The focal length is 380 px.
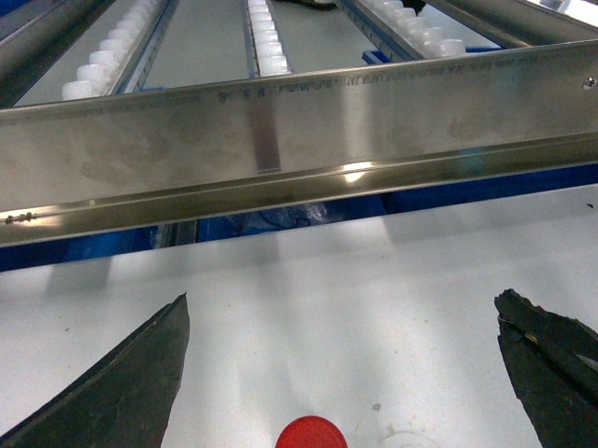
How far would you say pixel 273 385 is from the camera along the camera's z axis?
281mm

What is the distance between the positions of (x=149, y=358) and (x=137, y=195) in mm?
200

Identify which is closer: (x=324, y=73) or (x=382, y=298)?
(x=324, y=73)

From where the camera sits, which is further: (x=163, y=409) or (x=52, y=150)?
(x=52, y=150)

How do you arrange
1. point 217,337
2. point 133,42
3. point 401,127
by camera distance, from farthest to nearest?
point 133,42 > point 217,337 > point 401,127

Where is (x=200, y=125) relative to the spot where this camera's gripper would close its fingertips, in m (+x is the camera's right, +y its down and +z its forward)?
(-0.071, -0.086, 0.124)

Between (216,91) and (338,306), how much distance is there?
195mm

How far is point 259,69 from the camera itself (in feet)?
1.037

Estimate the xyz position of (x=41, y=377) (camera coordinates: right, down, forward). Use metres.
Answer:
(-0.203, 0.111, 0.289)

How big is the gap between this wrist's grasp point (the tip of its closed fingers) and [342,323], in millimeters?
218

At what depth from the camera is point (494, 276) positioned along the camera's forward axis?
33.3cm

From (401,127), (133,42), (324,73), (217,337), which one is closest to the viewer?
(324,73)

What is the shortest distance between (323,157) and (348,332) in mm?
143

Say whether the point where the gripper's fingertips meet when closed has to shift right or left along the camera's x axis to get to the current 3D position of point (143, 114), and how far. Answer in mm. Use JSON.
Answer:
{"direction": "left", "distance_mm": 101}

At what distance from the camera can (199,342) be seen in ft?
0.997

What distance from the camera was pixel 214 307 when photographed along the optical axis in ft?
1.060

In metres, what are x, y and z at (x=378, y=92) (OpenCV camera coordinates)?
(0.044, -0.085, 0.228)

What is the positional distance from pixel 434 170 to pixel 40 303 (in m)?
0.349

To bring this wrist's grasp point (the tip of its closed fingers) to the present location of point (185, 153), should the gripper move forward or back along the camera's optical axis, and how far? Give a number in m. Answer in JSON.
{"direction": "forward", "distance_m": 0.135}

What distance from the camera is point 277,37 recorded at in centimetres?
36.4

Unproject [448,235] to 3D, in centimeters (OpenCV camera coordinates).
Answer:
(13.7, 0.3, 36.3)

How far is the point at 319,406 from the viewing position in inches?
10.66

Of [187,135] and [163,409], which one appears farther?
[187,135]

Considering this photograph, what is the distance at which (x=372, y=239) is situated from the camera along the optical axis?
0.363 meters

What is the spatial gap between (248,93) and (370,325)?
7.88 inches

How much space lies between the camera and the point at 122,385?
0.072 metres

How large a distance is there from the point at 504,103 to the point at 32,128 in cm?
28.5
